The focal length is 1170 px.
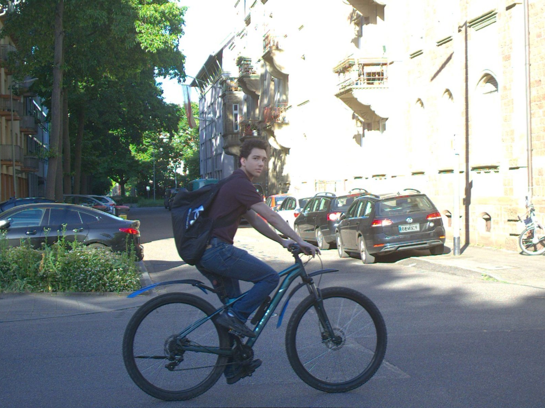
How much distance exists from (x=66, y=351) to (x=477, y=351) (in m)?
3.67

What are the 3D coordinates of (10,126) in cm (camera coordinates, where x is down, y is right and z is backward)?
(-413, -1413, -6267)

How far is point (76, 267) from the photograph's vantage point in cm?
1829

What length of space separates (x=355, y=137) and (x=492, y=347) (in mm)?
41859

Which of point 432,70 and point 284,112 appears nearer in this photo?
point 432,70

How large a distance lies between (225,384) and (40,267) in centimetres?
1068

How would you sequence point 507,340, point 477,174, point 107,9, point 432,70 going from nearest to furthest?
1. point 507,340
2. point 477,174
3. point 432,70
4. point 107,9

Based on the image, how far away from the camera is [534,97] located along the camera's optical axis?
24.6 m

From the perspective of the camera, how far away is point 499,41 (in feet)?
87.4

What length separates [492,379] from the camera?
892 centimetres

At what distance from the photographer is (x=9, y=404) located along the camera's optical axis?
8076 millimetres

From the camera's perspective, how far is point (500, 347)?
1048 centimetres

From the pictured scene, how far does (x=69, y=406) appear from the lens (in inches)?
311

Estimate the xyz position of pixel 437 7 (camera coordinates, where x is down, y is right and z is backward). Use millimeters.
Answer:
(-5443, 4578, -32467)

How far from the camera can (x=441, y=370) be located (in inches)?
365

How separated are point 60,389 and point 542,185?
17.6 meters

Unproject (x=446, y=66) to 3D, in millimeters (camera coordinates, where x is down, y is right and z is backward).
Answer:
(-3708, 4724, -31677)

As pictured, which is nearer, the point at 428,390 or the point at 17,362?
the point at 428,390

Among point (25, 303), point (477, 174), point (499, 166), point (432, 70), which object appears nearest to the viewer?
point (25, 303)

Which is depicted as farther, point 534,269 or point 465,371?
point 534,269

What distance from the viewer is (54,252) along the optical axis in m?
18.9

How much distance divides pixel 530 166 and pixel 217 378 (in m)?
17.5

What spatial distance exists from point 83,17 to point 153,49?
6.61 metres
